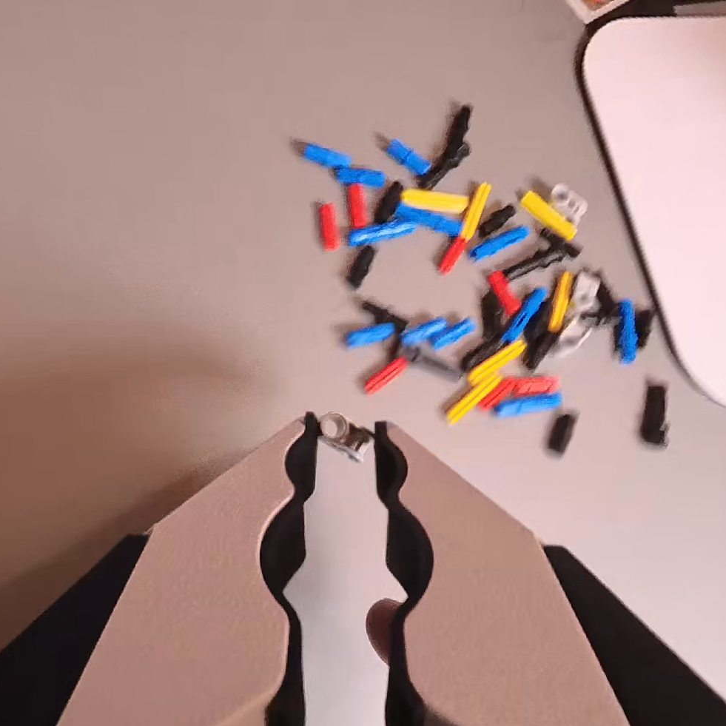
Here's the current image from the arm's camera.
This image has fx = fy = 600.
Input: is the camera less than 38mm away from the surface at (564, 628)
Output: No
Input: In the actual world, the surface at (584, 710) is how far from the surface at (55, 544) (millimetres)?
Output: 148mm
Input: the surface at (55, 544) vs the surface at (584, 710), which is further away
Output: The surface at (55, 544)
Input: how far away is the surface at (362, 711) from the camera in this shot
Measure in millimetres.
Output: 158mm
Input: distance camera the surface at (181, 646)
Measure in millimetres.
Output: 70mm
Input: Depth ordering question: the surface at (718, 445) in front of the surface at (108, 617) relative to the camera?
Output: No
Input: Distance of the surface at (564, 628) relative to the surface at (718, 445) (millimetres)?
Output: 179mm
